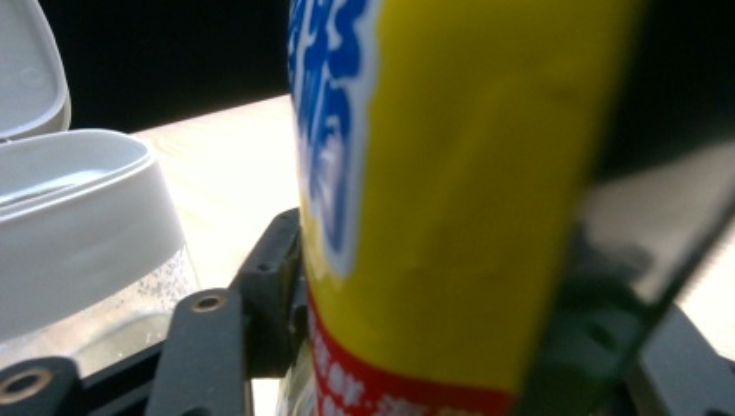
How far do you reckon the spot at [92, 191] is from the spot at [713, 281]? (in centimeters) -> 29.7 centimetres
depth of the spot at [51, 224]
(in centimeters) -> 10.0 centimetres
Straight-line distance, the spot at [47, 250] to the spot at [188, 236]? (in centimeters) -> 19.1 centimetres
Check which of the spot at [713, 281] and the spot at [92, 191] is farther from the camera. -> the spot at [713, 281]
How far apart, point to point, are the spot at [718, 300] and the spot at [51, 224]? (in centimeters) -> 29.2 centimetres
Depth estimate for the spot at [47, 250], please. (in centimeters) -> 10.1 centimetres
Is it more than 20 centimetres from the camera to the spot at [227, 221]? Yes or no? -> yes
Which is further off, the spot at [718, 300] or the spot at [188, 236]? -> the spot at [188, 236]
